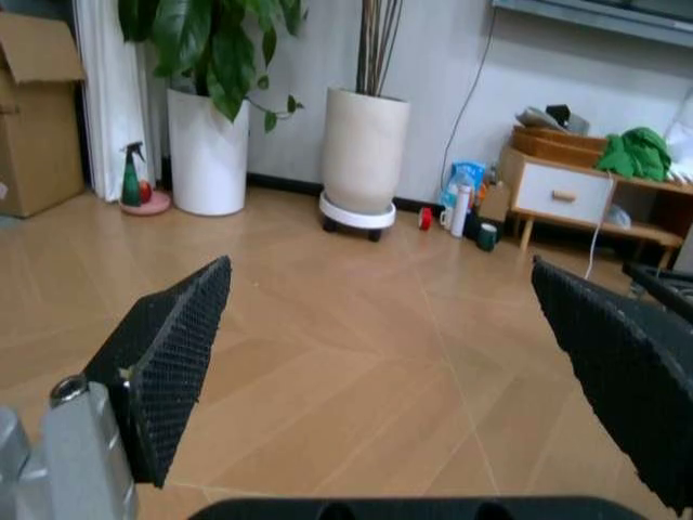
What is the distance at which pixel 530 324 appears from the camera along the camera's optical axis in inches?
52.18

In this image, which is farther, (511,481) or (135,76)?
(135,76)

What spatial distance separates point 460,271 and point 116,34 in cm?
168.3

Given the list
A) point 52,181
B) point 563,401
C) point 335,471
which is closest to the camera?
point 335,471

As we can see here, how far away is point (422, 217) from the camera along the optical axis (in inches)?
76.55

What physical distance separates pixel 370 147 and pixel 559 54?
1.230 meters

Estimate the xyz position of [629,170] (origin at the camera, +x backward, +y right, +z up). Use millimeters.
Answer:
(-1807, 1485, 361)

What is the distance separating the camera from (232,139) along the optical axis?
163.4cm

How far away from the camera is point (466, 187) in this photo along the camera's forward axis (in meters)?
1.890

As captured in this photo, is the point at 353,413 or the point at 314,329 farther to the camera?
the point at 314,329

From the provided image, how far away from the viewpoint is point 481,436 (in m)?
0.873

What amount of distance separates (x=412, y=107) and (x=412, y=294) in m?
1.016

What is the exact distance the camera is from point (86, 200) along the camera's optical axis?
161.0 cm

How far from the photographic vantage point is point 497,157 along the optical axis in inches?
82.63

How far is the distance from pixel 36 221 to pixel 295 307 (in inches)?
43.49

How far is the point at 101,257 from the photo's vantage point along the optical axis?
4.098 feet

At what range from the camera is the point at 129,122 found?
1.591 meters

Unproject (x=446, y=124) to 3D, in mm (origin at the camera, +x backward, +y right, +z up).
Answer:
(-2053, 604, 611)

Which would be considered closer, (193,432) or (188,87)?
(193,432)

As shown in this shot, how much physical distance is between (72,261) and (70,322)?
32.8 centimetres

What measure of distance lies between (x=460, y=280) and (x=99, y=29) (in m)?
1.717

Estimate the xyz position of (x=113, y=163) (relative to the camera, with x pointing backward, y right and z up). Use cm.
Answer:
(-159.9, -105.5, 34.5)

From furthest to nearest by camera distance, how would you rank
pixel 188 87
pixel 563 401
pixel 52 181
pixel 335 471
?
1. pixel 188 87
2. pixel 52 181
3. pixel 563 401
4. pixel 335 471
